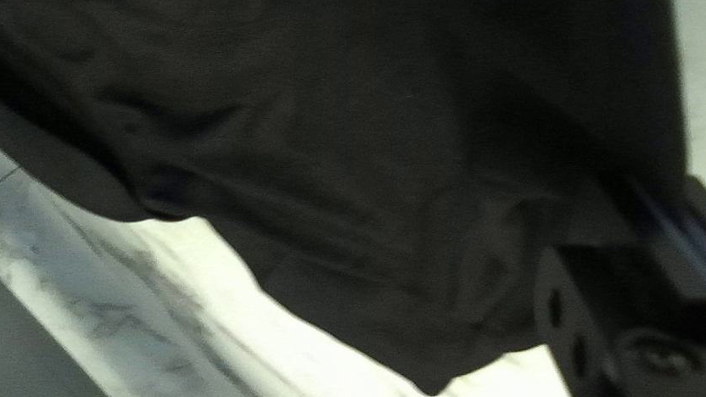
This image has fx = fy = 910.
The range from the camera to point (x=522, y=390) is 0.423m.
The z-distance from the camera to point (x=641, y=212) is 0.139m.
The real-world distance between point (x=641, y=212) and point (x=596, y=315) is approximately 0.019m.
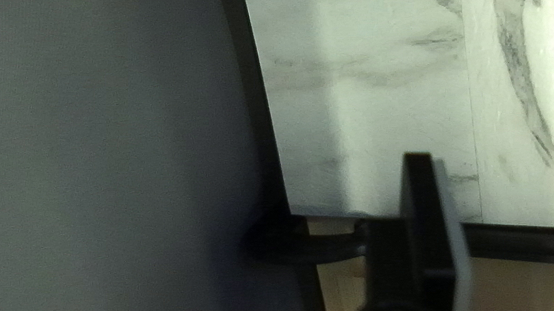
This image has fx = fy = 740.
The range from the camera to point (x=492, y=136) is 0.494m.
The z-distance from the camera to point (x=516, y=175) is 0.498m.
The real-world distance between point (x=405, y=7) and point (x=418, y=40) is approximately 0.023m.
